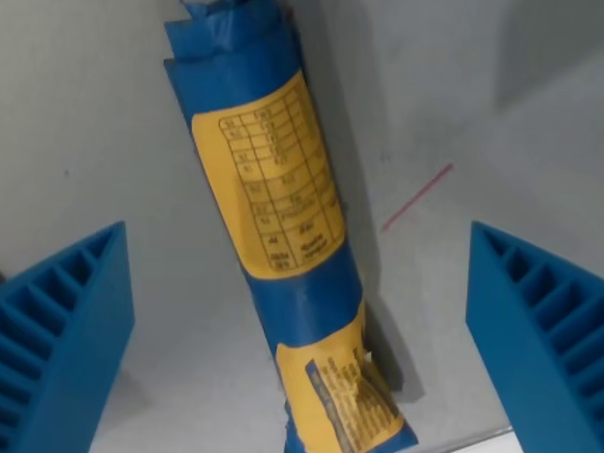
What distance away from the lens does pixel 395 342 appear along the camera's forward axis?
278mm

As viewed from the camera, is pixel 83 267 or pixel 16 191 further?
pixel 16 191

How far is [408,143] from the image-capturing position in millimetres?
252

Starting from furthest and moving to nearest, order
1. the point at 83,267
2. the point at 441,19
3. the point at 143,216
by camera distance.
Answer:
1. the point at 143,216
2. the point at 441,19
3. the point at 83,267

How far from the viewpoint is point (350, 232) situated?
263 mm

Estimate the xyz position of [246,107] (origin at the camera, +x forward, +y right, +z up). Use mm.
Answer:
(213, -14, 30)

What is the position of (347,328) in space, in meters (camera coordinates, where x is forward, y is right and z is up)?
(0.241, 0.013, -0.029)

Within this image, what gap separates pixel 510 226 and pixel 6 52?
0.156 m

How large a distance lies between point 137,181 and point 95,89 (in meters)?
0.029

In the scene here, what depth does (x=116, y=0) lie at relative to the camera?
23.6 cm

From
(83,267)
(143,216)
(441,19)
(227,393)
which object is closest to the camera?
(83,267)

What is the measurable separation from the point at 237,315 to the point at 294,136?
0.077 meters

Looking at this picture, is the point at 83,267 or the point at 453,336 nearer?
the point at 83,267

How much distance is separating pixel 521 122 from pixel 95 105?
0.124 meters

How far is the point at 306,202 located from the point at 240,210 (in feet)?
0.061

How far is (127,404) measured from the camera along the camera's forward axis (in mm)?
284

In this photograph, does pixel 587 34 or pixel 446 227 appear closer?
pixel 587 34

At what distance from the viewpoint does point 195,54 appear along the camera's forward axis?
0.214m

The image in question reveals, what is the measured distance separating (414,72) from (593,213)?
7.1cm

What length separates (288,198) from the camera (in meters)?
0.222

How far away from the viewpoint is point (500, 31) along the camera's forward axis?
0.240 m

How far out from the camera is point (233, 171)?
22.6 cm

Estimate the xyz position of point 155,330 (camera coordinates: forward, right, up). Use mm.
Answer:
(274, -47, -34)
